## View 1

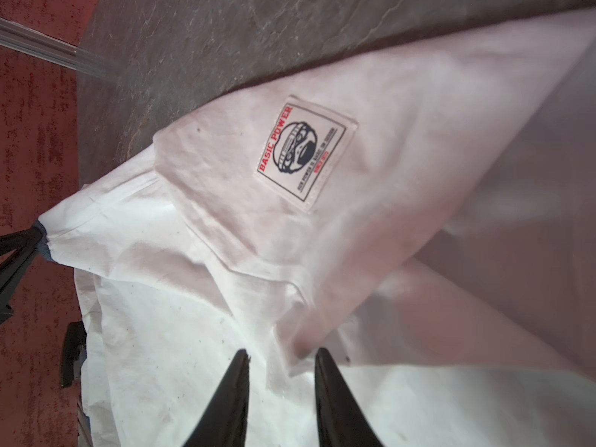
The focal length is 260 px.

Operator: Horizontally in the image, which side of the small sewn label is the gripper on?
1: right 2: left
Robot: 2
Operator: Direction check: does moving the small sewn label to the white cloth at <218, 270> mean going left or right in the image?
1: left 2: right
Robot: 1
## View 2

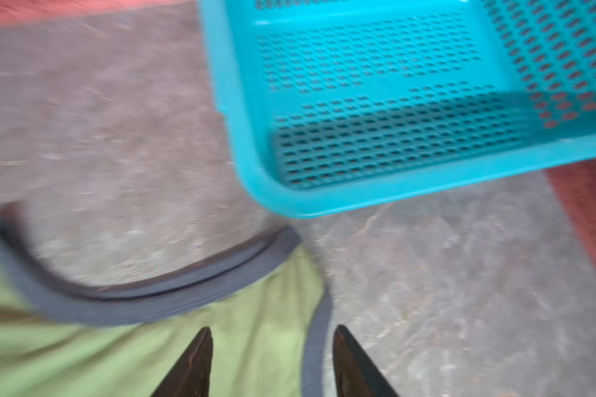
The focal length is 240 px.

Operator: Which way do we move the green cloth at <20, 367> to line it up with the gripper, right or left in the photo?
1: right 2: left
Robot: 1
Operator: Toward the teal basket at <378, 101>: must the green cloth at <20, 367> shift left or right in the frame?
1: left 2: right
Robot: 2
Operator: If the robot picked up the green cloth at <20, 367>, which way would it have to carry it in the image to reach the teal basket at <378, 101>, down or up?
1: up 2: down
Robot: 1
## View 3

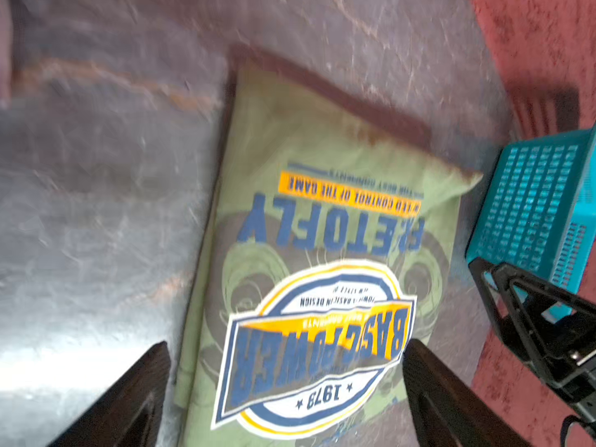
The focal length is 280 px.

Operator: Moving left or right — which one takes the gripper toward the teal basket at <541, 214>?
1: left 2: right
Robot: 2
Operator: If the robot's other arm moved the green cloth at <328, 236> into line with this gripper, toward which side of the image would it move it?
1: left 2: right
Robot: 1
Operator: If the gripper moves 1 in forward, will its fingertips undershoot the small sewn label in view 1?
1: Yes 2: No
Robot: 1
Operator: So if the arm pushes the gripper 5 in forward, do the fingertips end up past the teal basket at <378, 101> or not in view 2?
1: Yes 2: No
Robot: 2
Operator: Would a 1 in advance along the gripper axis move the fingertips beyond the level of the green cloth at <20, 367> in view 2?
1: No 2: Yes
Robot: 1
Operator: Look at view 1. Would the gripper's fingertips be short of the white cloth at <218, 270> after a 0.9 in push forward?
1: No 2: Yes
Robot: 2
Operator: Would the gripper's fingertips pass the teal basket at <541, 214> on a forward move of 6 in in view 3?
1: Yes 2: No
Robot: 2
